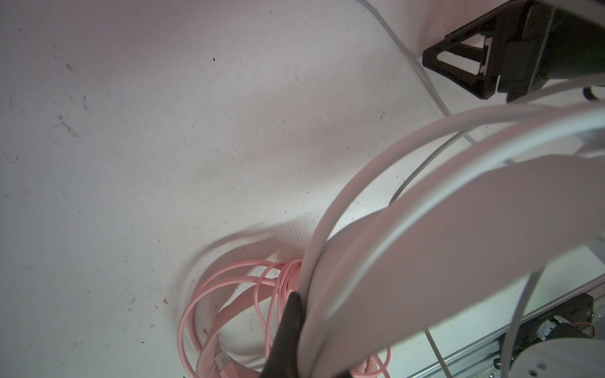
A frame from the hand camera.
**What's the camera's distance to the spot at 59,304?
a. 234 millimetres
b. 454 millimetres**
a

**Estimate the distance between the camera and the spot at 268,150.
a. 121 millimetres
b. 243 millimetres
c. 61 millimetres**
b

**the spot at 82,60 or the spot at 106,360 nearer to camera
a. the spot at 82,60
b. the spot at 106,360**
a

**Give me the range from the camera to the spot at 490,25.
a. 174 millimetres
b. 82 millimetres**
a

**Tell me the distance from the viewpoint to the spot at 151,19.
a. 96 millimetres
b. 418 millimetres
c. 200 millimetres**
c

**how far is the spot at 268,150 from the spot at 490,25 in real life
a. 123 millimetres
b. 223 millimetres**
b

